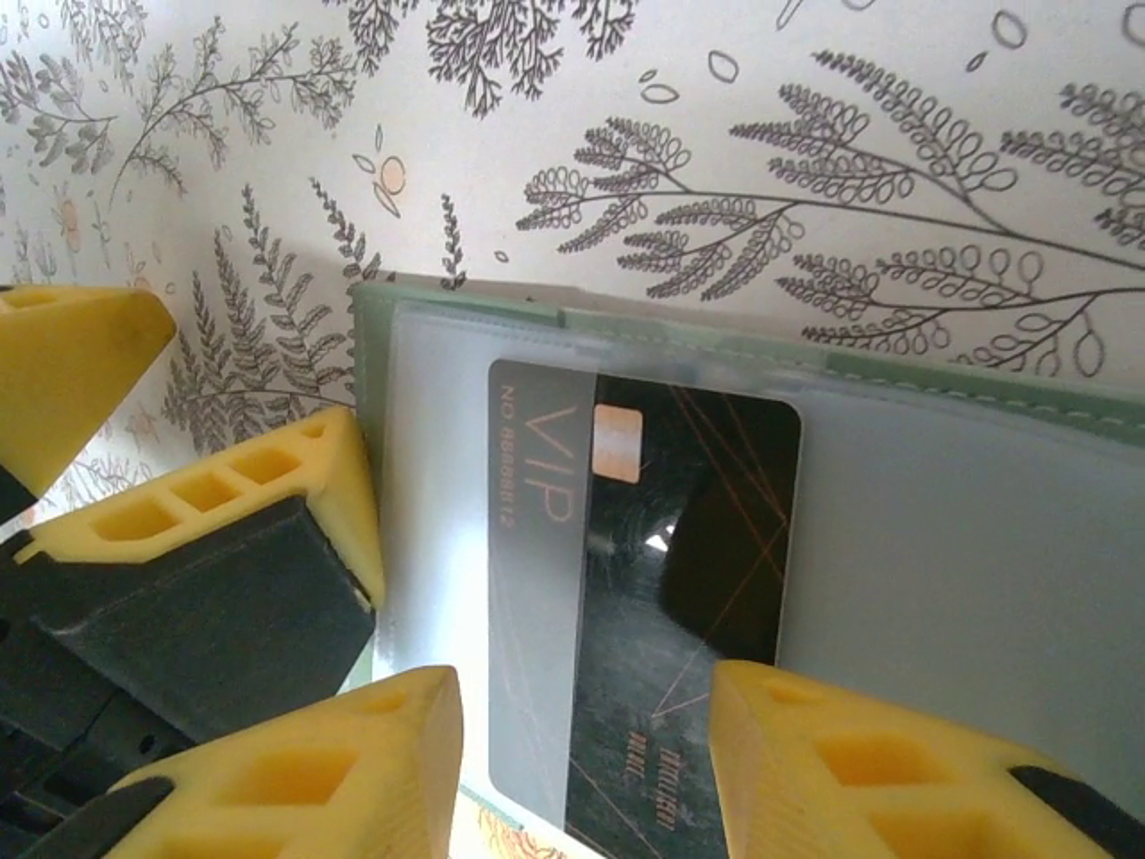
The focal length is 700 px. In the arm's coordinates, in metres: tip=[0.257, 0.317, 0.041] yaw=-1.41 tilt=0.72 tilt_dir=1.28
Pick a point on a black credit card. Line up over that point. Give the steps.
Black credit card: at (662, 518)
Where the gripper would land: (667, 638)
Error right in the image: about 0.000 m
Error up in the image: about 0.019 m
Image right, in the arm's axes = (cos(yaw), sin(yaw)) = (cos(-1.41), sin(-1.41)) = (0.160, -0.987)
Image up, in the arm's axes = (-sin(yaw), cos(yaw)) = (0.987, 0.160)
Move = error right * image right + error up * image up = 0.000 * (0.160, -0.987) + 0.019 * (0.987, 0.160) = (0.019, 0.003) m
New position = tip + move = (0.257, 0.317) + (0.019, 0.003) = (0.276, 0.320) m
Length of the move = sqrt(0.019^2 + 0.003^2) = 0.019 m
Lined up before moving (within 0.02 m)? 0.019 < 0.02, so yes
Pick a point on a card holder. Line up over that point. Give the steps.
Card holder: at (963, 589)
Where the gripper would land: (667, 638)
Error right in the image: about 0.041 m
Error up in the image: about 0.016 m
Image right, in the arm's axes = (cos(yaw), sin(yaw)) = (cos(-1.41), sin(-1.41)) = (0.160, -0.987)
Image up, in the arm's axes = (-sin(yaw), cos(yaw)) = (0.987, 0.160)
Move = error right * image right + error up * image up = 0.041 * (0.160, -0.987) + 0.016 * (0.987, 0.160) = (0.022, -0.038) m
New position = tip + move = (0.257, 0.317) + (0.022, -0.038) = (0.279, 0.279) m
Length of the move = sqrt(0.022^2 + (-0.038)^2) = 0.044 m
Lined up before moving (within 0.02 m)? 0.044 >= 0.02, so no
